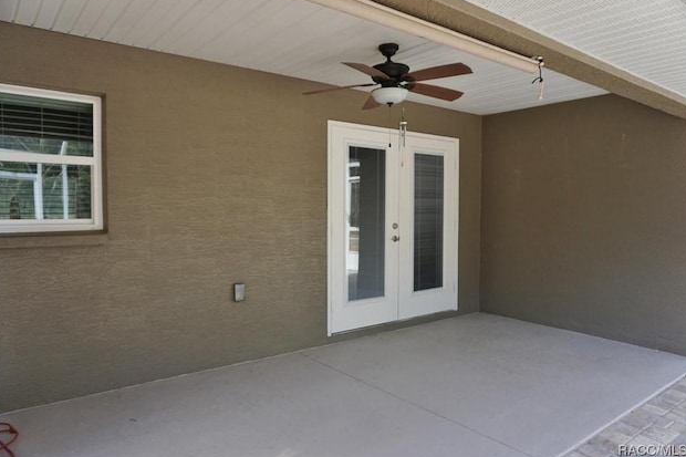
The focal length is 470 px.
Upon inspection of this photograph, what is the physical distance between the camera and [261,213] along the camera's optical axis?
400cm

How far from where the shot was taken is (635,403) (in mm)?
3145

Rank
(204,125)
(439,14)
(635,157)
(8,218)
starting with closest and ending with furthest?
(439,14)
(8,218)
(204,125)
(635,157)

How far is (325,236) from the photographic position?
4412 mm

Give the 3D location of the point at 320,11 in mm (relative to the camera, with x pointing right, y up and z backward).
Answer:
(-131, 1254, -2697)

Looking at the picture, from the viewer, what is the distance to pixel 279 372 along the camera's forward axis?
12.2 ft

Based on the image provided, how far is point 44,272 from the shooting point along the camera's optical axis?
307cm

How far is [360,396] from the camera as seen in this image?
3.26 meters

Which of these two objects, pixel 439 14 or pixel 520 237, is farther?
pixel 520 237

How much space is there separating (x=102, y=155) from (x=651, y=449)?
3.89 m

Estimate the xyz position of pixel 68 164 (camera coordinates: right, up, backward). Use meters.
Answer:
(-1.89, 0.44, -3.22)

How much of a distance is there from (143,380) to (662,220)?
15.4 feet

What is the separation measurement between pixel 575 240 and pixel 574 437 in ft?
9.05

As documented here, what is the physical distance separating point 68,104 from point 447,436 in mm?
3284

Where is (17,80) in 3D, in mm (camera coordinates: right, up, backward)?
(-2050, 933, -2949)

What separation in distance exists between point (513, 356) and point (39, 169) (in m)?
4.00

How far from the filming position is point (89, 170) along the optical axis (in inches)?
130

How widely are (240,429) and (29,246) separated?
176 cm

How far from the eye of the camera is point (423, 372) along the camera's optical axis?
12.3 feet

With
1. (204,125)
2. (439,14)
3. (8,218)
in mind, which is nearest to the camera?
(439,14)

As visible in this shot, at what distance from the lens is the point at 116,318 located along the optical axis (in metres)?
3.34

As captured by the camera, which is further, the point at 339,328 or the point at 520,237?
the point at 520,237

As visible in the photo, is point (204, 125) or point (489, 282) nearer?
point (204, 125)
